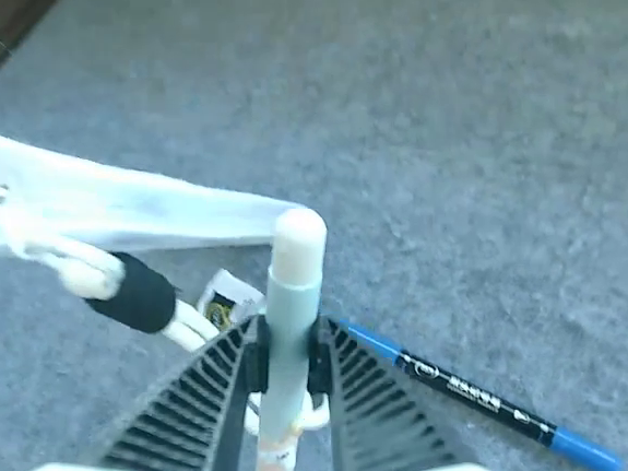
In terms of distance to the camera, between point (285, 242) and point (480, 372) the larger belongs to point (480, 372).
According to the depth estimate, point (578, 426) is 0.215 m from the camera.
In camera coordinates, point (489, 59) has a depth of 0.324 m.
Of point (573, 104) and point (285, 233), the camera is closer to point (285, 233).
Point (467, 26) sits 0.344 m from the camera.
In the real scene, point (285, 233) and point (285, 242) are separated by 0.002 m, point to point.
